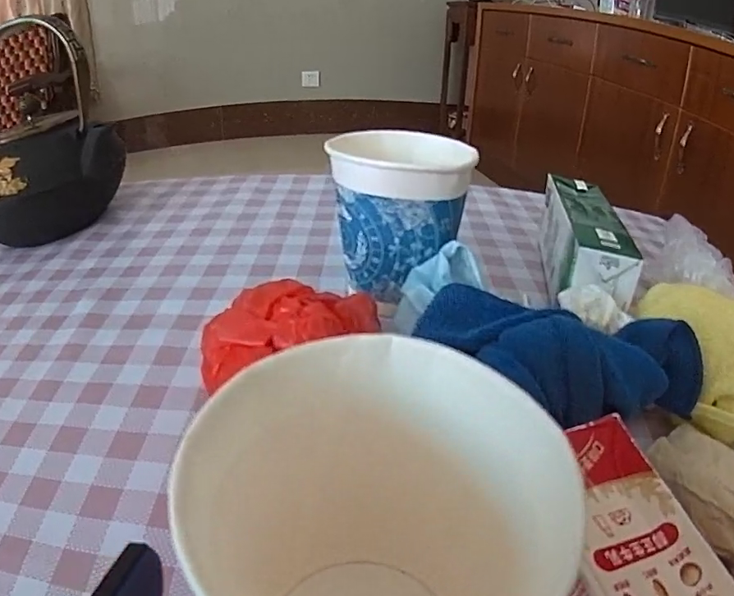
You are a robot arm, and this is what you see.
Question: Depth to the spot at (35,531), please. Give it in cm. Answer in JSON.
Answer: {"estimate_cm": 13.6}

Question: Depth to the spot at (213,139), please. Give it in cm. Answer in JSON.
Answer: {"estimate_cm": 241.0}

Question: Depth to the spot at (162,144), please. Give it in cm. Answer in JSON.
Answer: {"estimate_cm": 235.3}

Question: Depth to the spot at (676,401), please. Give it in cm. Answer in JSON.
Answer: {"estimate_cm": 17.9}

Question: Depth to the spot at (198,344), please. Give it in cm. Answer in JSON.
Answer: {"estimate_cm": 23.4}

